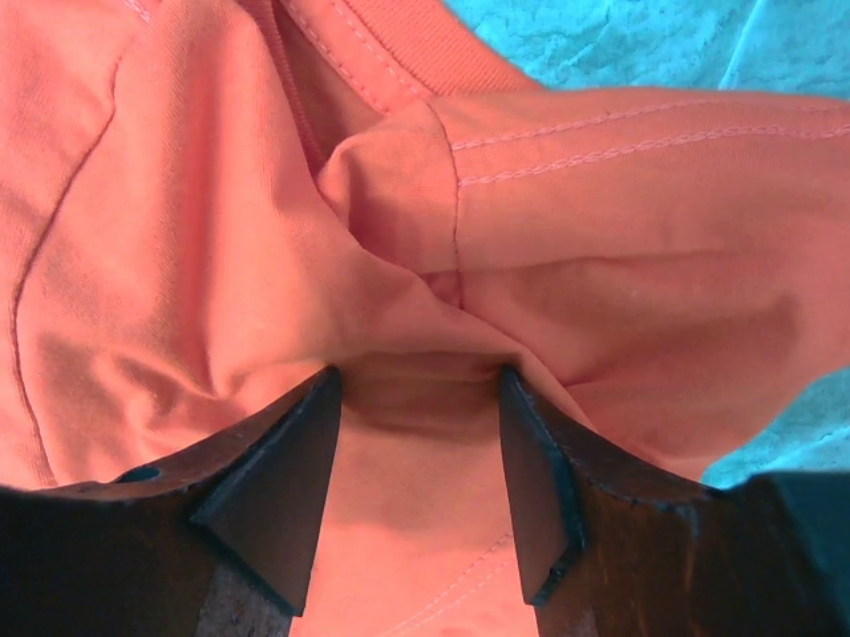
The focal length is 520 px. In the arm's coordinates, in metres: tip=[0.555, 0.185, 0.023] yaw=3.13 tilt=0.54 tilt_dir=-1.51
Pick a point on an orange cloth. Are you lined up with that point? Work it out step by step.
Orange cloth: at (258, 193)
Where the gripper would land: (417, 380)
Error right in the picture: about -0.037 m
Error up in the picture: about 0.053 m
Picture right, in the arm's axes = (cos(yaw), sin(yaw)) = (cos(3.13), sin(3.13)) = (-1.000, 0.012)
Picture up, in the arm's axes = (-sin(yaw), cos(yaw)) = (-0.012, -1.000)
Move = error right * picture right + error up * picture up = -0.037 * (-1.000, 0.012) + 0.053 * (-0.012, -1.000) = (0.036, -0.053) m
Target = tip + move = (0.555, 0.185) + (0.036, -0.053) = (0.591, 0.132) m
Distance to move = sqrt(0.036^2 + (-0.053)^2) = 0.064 m
Lined up (within 0.02 m)? 0.064 >= 0.02, so no
